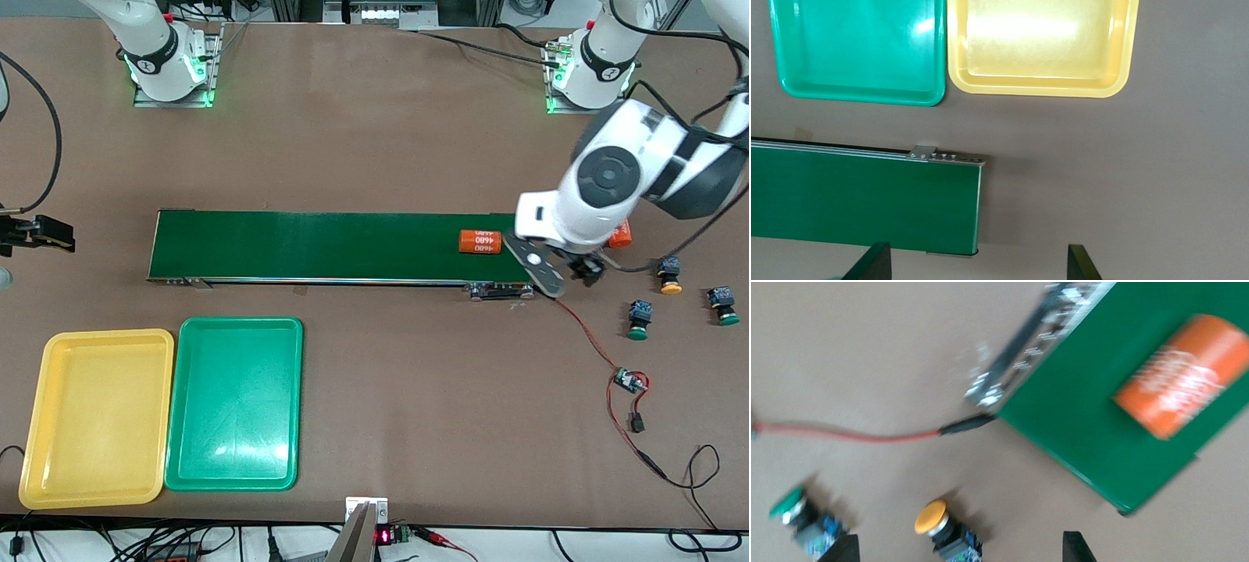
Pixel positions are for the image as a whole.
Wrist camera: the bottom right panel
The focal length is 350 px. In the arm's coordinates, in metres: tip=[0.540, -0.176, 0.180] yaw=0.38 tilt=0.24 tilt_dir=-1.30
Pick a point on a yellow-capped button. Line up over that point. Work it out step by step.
Yellow-capped button: pixel (948, 531)
Going straight down, the gripper lands at: (979, 412)
Error right in the image ≈ -0.034 m
Error up in the image ≈ -0.122 m
Image right, in the arm's axes = (cos(yaw), sin(yaw)) = (cos(0.38), sin(0.38)) = (0.929, 0.371)
Image up, in the arm's axes = (-sin(yaw), cos(yaw)) = (-0.371, 0.929)
Move = error right × image right + error up × image up = -0.034 × (0.929, 0.371) + (-0.122) × (-0.371, 0.929) = (0.014, -0.126) m
New position = tip + move = (0.540, -0.176) + (0.014, -0.126) = (0.554, -0.302) m
Distance to move = √(0.014² + (-0.126)²) = 0.127 m
Lined up before moving (within 0.02 m)? 0.127 ≥ 0.02, so no
